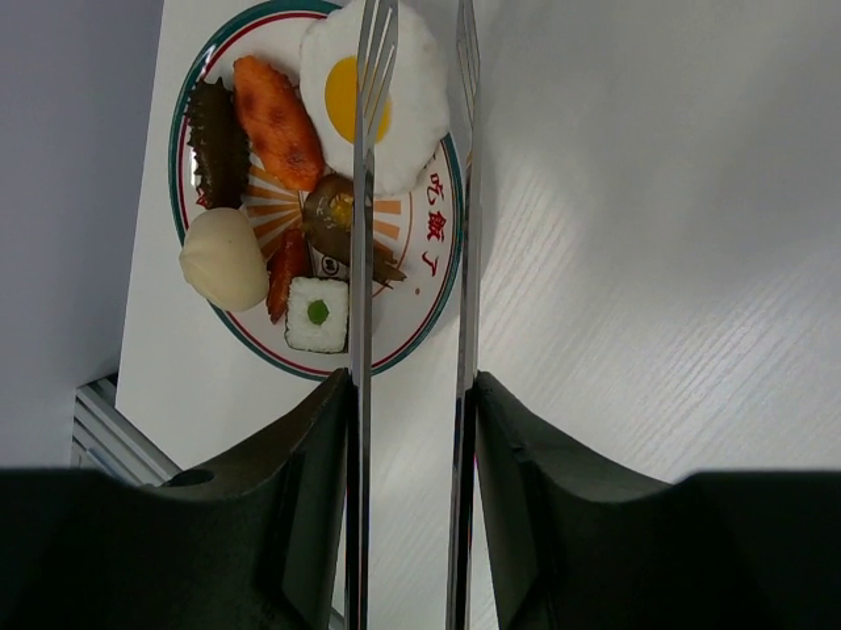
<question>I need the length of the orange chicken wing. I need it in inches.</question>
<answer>2.9 inches.</answer>
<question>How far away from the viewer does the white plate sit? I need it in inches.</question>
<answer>10.2 inches.</answer>
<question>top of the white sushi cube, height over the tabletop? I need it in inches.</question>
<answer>1.4 inches.</answer>
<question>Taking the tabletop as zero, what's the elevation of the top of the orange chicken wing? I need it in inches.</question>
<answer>1.1 inches.</answer>
